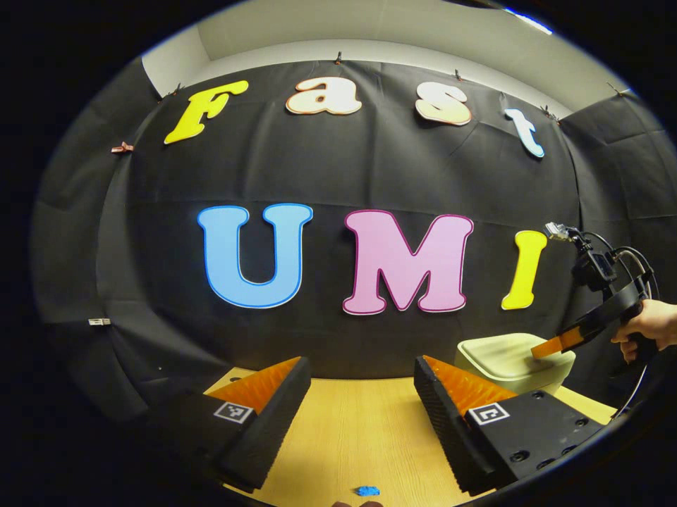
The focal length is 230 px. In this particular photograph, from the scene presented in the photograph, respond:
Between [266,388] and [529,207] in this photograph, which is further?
[529,207]

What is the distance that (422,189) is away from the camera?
54.9cm

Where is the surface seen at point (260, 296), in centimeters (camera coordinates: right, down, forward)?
(-21.0, 12.9, 56.8)

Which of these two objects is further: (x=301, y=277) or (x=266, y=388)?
(x=301, y=277)

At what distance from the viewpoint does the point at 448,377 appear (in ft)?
0.324

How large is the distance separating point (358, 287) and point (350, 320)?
10.8 cm

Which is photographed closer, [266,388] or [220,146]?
[266,388]

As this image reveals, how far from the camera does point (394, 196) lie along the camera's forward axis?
0.556 meters

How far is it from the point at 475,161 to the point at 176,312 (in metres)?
1.084

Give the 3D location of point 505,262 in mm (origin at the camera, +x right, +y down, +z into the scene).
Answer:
(495, 27, 537)

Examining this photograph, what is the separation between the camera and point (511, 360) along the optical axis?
0.253m

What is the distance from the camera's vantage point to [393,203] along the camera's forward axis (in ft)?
1.826

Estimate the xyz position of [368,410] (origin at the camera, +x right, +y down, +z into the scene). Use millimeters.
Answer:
(68, 484, 471)

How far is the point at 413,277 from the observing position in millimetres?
560

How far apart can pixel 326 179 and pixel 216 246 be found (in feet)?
1.185

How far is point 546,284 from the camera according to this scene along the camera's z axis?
535mm

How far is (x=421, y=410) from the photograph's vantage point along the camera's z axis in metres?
0.440

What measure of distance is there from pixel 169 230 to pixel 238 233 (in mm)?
278

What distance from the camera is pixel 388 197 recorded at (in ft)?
1.826

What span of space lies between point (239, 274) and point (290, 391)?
518mm

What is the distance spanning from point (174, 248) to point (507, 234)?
101.4cm
